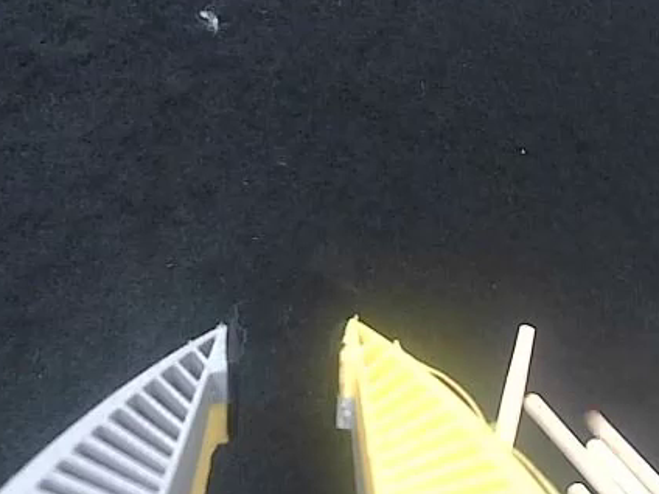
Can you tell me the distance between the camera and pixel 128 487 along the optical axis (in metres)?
0.09

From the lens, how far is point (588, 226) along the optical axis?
233 mm

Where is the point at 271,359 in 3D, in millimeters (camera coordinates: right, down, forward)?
(-16, 30, 190)

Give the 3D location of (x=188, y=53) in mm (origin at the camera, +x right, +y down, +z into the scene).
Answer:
(-44, -60, 220)

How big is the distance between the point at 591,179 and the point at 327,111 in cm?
9.2

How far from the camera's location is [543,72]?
254 millimetres

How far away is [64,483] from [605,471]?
0.16 metres

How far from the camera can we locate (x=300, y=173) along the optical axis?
0.702 ft

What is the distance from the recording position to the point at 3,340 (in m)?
0.17

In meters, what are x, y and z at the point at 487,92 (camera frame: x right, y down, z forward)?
(0.054, -0.053, 0.244)

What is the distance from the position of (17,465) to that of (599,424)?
0.15 meters

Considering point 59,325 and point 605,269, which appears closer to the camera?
point 59,325

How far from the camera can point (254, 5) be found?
0.764 feet

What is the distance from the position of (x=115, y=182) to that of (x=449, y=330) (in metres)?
0.10

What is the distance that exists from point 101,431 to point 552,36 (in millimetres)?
222

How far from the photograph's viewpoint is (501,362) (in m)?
0.21

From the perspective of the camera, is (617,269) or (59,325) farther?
(617,269)

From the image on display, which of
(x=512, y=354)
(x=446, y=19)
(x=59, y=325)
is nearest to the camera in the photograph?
(x=59, y=325)

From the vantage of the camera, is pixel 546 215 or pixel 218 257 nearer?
pixel 218 257

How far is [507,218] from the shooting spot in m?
0.23

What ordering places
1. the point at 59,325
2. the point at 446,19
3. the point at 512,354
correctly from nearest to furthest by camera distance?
1. the point at 59,325
2. the point at 512,354
3. the point at 446,19

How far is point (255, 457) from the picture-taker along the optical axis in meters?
0.18
